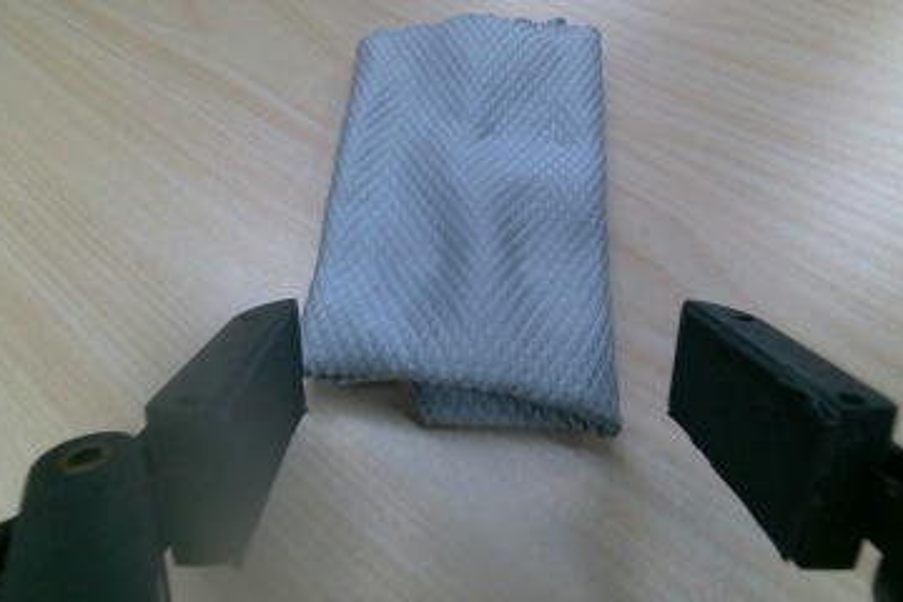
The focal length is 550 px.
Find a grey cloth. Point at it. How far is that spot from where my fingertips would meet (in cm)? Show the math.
Where the fingertips would meet: at (481, 332), depth ≈ 11.2 cm
Grey cloth: at (460, 302), depth ≈ 12.0 cm
Forward = object depth - fingertip depth = 12.0 - 11.2 = 0.8 cm
Right of the fingertips ≈ -0.4 cm
Down from the fingertips ≈ -0.6 cm
Total distance = sqrt(forward^2 + right^2 + down^2) = sqrt(0.8^2 + (-0.4)^2 + (-0.6)^2) = 1.1 cm
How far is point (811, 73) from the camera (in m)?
0.191
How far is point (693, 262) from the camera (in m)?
0.148
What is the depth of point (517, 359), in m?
0.110
